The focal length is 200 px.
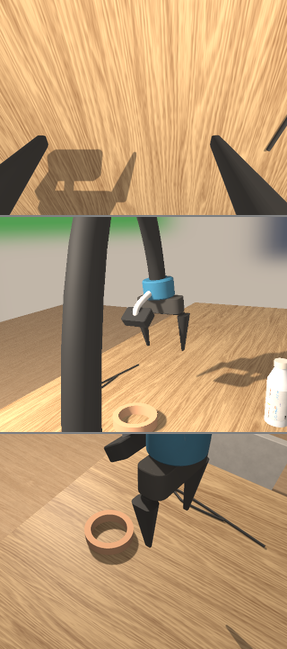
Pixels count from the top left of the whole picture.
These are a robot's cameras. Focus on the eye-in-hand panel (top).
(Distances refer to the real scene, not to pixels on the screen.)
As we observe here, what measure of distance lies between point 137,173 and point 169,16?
257mm

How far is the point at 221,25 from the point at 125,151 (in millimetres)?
222

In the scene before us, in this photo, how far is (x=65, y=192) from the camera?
1.304ft

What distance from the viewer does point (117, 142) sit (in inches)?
12.40

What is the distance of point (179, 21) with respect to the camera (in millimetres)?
215

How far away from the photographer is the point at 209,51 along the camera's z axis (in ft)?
0.76

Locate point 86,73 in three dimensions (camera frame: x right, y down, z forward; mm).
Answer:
(-70, -42, 253)

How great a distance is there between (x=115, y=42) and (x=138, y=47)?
26 mm

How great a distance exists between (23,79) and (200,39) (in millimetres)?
223

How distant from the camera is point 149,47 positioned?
0.761ft

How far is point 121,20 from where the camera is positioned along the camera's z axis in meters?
0.22

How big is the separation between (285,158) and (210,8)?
0.27m

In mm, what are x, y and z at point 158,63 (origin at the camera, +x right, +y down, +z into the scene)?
(18, -52, 241)

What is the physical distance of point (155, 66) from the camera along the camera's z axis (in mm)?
243

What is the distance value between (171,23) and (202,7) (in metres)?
0.03

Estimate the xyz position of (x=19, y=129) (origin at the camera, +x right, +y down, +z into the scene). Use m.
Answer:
(-0.190, 0.035, 0.311)

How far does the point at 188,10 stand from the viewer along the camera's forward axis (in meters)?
0.21

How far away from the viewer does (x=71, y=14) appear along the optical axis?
217 millimetres
